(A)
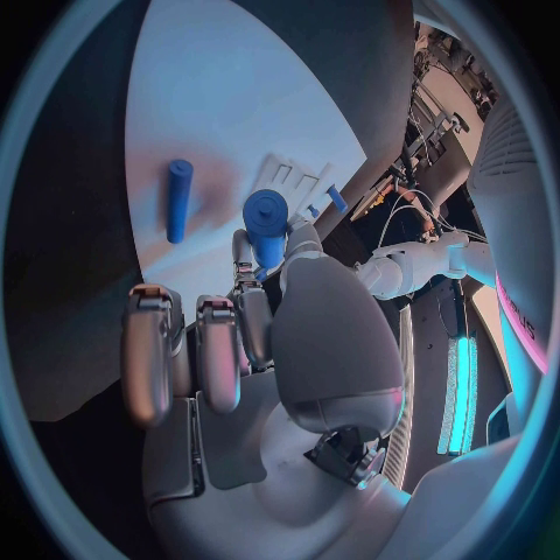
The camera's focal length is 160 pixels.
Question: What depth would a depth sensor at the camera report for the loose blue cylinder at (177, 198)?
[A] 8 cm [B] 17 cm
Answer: [A]

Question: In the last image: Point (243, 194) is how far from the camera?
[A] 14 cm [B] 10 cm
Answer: [A]

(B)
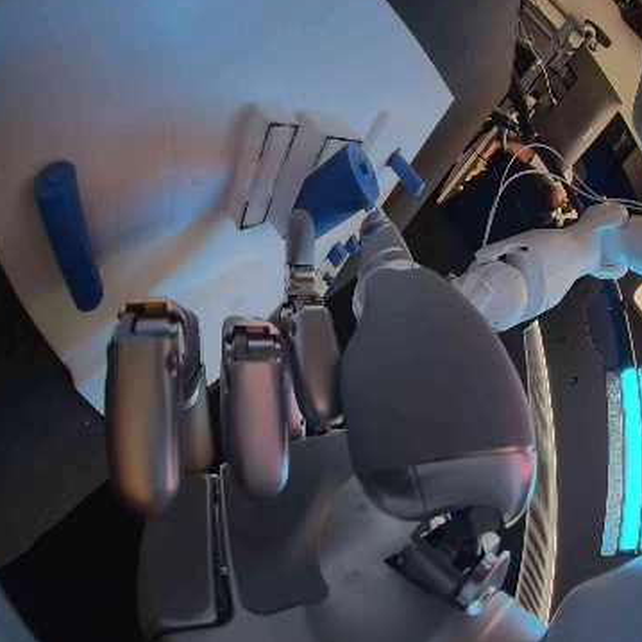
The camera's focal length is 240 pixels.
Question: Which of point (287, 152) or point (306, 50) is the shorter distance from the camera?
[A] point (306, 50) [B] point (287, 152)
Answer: [A]

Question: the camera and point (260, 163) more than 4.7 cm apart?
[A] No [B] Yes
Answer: [B]

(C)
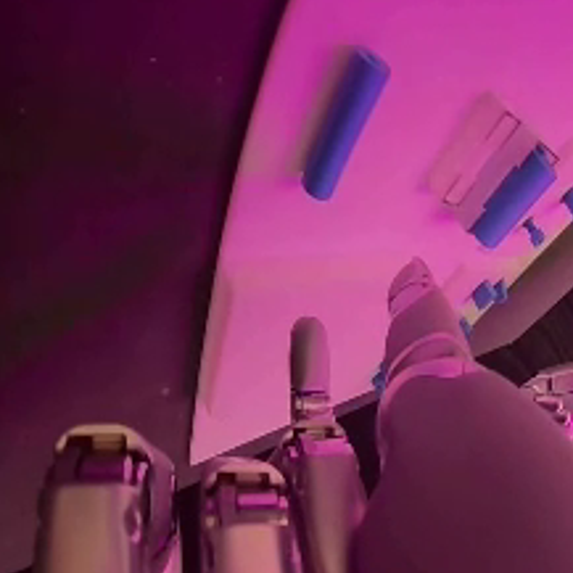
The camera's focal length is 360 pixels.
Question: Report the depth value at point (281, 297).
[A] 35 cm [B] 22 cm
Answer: [B]

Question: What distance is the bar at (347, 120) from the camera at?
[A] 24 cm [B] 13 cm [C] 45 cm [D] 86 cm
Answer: [B]

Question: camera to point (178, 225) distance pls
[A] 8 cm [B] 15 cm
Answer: [B]

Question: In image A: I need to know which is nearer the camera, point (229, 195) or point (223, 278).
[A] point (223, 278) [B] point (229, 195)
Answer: [B]

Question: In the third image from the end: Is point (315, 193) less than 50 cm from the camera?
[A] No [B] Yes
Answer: [B]

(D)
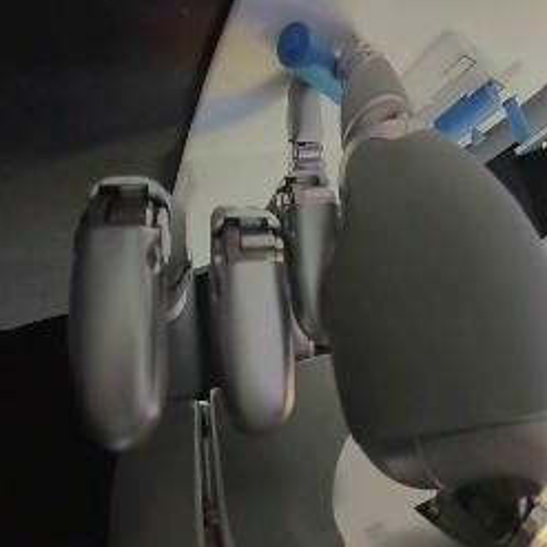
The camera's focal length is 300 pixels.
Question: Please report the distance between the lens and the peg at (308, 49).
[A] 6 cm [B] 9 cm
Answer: [B]

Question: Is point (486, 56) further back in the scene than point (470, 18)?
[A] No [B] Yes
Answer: [B]

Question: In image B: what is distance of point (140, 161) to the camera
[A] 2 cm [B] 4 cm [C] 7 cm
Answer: [C]

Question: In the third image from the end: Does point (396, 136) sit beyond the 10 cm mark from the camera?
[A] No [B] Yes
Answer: [B]

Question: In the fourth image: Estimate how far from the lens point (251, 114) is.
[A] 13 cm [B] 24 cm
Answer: [A]

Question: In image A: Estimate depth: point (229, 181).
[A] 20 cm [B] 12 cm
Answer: [B]

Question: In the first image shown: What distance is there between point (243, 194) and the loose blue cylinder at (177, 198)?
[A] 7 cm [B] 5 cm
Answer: [A]

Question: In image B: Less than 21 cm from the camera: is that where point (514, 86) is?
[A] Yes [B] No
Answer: [B]

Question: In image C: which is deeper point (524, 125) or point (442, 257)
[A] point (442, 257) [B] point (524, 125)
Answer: [A]

